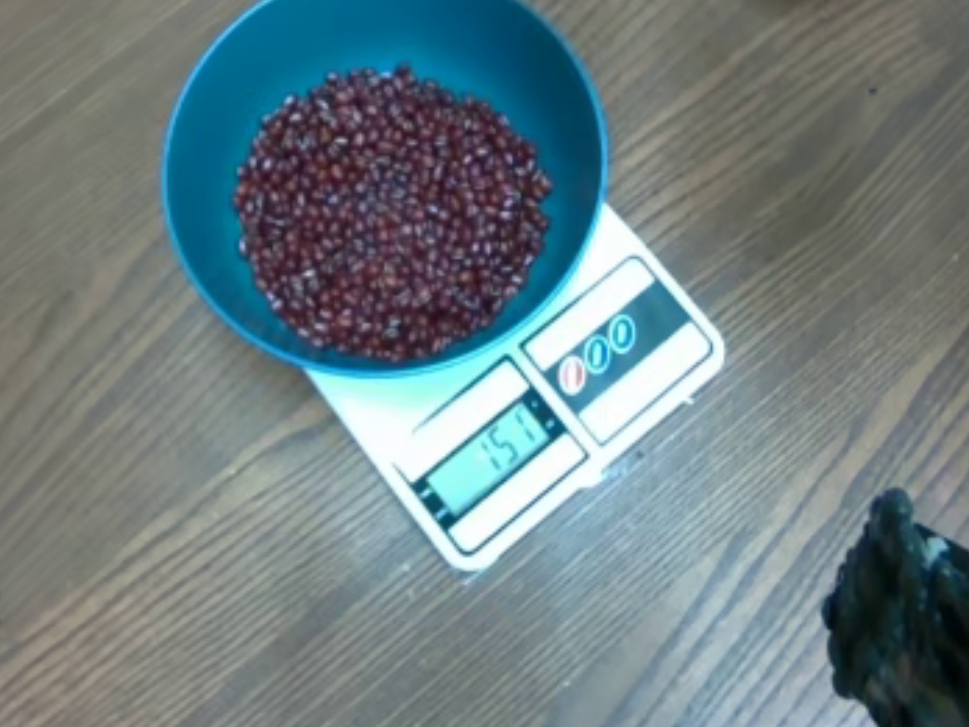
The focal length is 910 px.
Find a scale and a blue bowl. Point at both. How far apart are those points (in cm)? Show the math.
Scale: at (494, 433), depth ≈ 38.8 cm
Blue bowl: at (382, 15), depth ≈ 38.9 cm
Offset in the image plane ≈ 18.5 cm
Depth offset = 38.9 − 38.8 = 0.1 cm
Distance = √(offset in the image plane² + depth offset²) = √(18.5² + 0.1²) = 18.5 cm
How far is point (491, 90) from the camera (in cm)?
40.2
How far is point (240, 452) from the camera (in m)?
0.410
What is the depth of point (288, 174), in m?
0.390
